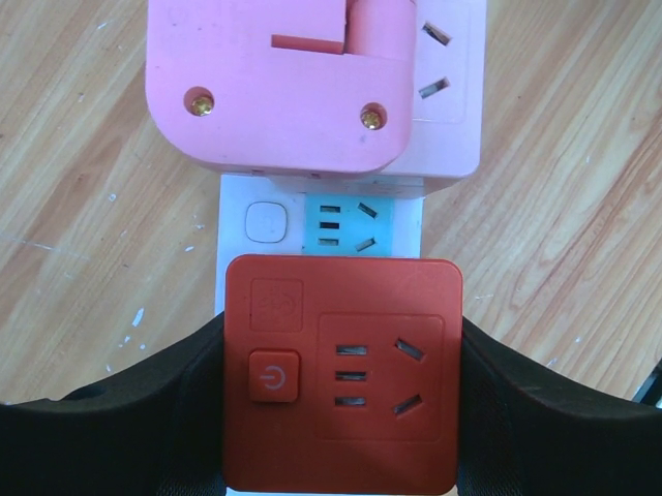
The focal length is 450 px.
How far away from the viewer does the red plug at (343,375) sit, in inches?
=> 4.2 in
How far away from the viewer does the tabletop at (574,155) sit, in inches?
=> 7.9 in
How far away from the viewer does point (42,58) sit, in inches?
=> 7.8 in
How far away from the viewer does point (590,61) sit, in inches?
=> 7.9 in
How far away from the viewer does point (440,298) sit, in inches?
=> 4.2 in
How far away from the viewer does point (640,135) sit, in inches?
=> 7.9 in
